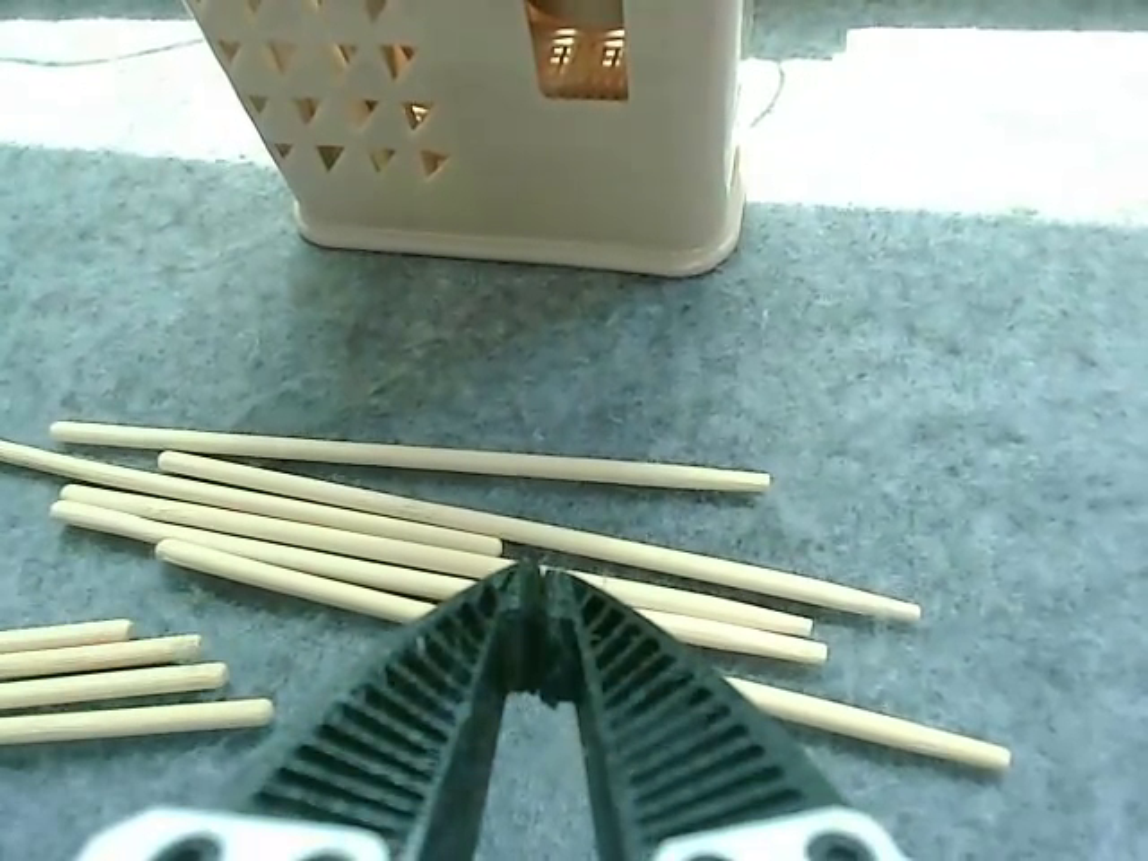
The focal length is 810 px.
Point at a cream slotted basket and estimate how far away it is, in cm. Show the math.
Position in the image: (492, 130)
Edges: (262, 138), (734, 138)
Size in pixels = 734 - 262 = 472 px
Physical size ≈ 13.2 cm
Distance = focal length * physical size / size in pixels = 810 * 13.2 / 472 = 22.7 cm
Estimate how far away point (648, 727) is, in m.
0.09
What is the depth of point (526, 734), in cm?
17.2
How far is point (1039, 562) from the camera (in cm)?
18.3
